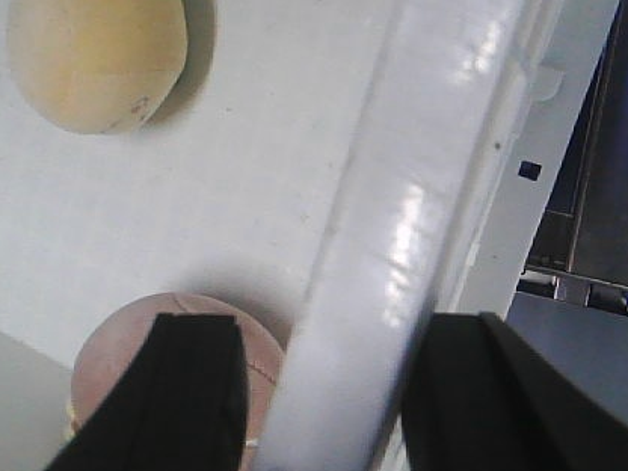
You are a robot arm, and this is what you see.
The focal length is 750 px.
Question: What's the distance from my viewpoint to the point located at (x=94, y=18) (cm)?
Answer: 29.6 centimetres

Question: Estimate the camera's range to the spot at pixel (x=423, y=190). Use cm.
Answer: 8.5 centimetres

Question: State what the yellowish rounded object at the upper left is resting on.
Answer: It is resting on a pale, whitish surface.

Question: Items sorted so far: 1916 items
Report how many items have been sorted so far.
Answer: So far, 1916 items have been sorted.

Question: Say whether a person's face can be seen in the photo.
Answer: No, no face.

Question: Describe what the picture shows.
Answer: A blurry pale bar with dark finger-like parts on either side of its lower end crosses the view above a whitish surface holding a yellowish rounded object and a pinkish rounded object, with a dark area along the right side.

